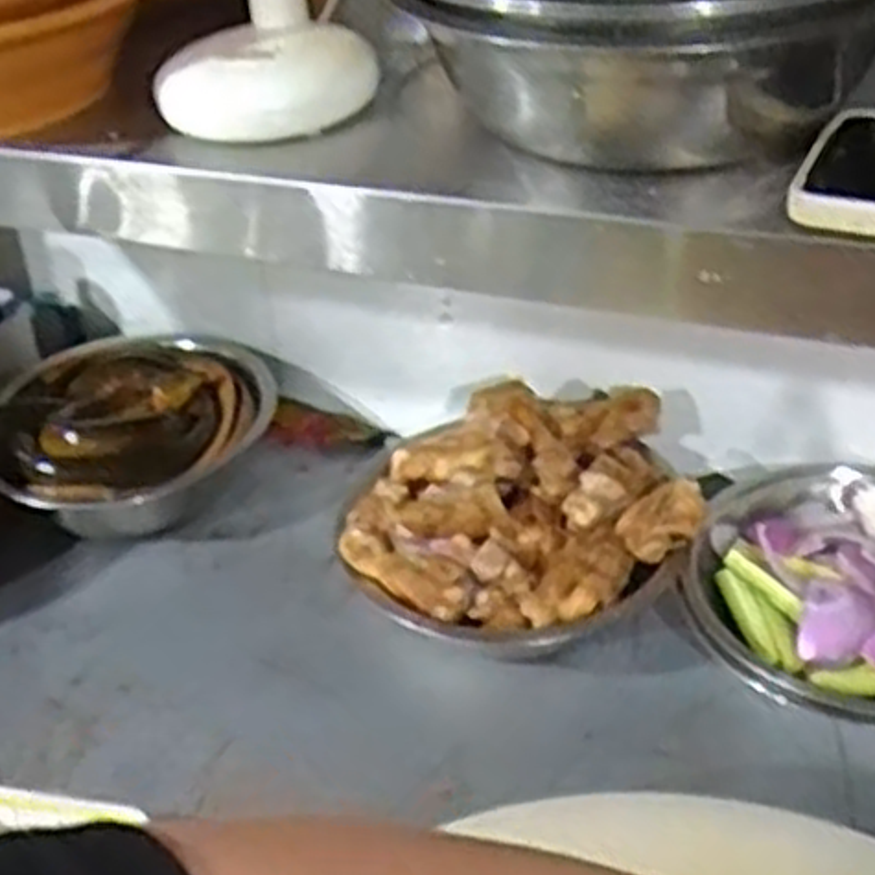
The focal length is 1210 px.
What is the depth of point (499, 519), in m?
0.67
